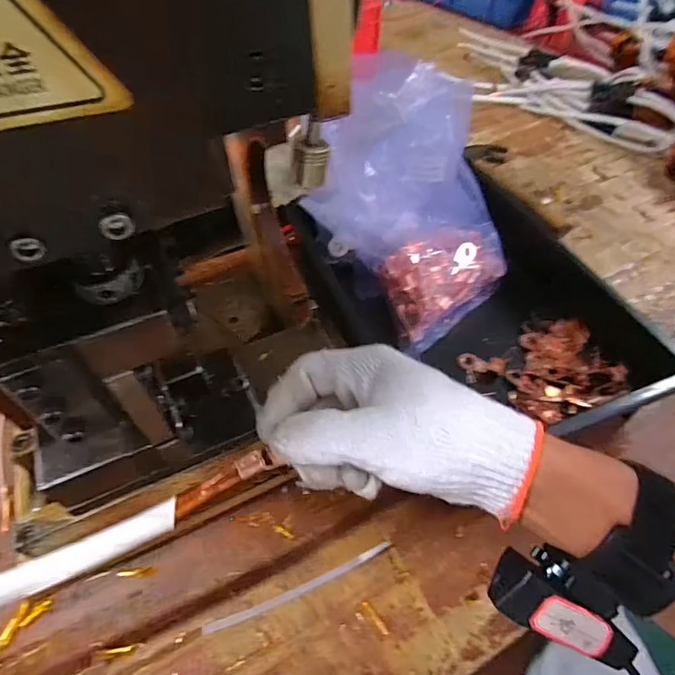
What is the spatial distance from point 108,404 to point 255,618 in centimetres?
19.8

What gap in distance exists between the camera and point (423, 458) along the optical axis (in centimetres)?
21.8

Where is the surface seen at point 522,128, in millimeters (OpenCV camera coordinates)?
(306, -345, 744)

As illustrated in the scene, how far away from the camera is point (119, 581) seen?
1.118 ft

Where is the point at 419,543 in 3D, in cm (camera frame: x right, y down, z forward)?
(6.3, 15.9, 34.9)

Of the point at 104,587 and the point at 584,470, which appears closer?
the point at 584,470

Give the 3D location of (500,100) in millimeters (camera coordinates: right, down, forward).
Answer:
(292, -426, 808)

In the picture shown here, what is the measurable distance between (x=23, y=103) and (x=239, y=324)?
1.133ft

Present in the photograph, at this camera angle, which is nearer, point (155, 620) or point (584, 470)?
point (584, 470)

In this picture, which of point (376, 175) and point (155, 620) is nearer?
point (155, 620)

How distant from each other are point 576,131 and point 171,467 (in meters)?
0.782

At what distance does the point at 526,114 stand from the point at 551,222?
329mm

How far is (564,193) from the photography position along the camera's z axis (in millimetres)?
627

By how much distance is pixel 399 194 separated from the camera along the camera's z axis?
48.3 cm

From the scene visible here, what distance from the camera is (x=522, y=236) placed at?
0.511 m

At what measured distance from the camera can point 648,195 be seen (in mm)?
622

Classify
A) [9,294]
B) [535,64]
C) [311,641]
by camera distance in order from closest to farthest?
[9,294], [311,641], [535,64]

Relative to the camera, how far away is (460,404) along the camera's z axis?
22.7cm

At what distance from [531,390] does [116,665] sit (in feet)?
1.253

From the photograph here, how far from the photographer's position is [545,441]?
0.218 metres

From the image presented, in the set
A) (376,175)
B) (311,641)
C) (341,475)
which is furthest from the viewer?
(376,175)

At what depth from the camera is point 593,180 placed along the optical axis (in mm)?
644

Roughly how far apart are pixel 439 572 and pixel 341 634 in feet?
0.272
